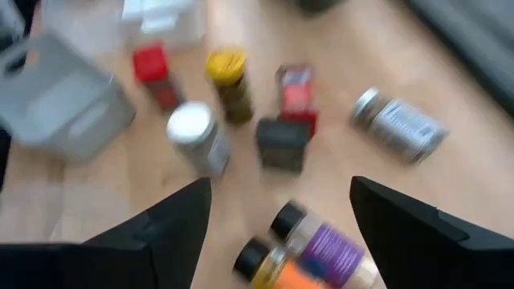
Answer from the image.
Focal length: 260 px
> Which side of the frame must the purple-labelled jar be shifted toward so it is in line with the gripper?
left
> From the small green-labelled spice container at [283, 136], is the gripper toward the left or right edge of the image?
left
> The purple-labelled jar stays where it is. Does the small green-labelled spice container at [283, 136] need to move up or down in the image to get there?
down
